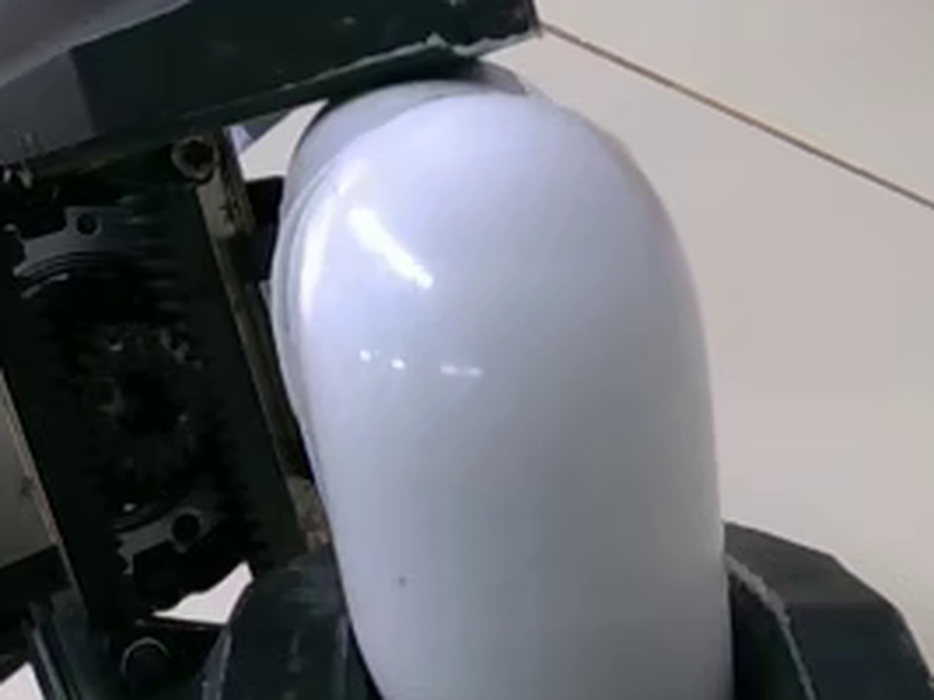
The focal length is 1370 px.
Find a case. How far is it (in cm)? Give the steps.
Location: (515, 474)
Endpoints: (336, 554), (716, 459)
Size in the image = √((716 - 336)² + (554 - 459)²) = 392 px
Real size ≈ 2.1 cm
Depth = focal length × real size / size in the image = 1370 × 2.1 / 392 = 7.3 cm
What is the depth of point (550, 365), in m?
0.07
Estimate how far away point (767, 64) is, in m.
0.47
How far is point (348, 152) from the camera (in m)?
0.08
